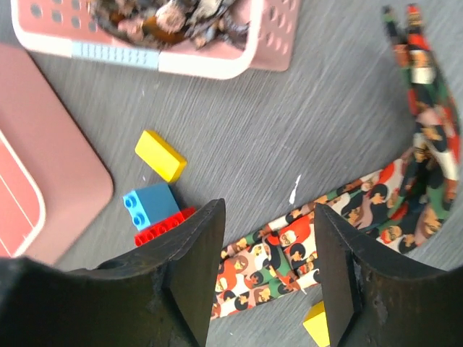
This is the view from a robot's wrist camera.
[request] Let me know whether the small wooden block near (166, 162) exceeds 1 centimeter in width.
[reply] Yes
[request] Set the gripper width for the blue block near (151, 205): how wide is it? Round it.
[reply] 4 centimeters
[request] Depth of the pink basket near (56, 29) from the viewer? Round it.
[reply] 24 centimeters
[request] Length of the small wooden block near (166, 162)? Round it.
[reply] 5 centimeters
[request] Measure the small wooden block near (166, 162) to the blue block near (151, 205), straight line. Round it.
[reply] 5 centimeters
